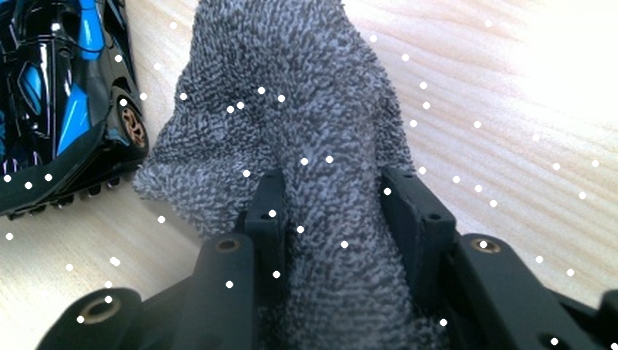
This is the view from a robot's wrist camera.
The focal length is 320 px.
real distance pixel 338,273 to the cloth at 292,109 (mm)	43
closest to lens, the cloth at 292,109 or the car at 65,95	cloth
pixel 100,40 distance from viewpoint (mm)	128
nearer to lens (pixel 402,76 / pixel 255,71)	pixel 255,71
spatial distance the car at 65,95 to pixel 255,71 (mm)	74
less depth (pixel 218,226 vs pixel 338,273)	pixel 338,273
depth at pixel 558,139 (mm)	127
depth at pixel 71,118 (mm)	108
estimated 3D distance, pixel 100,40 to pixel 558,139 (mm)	191
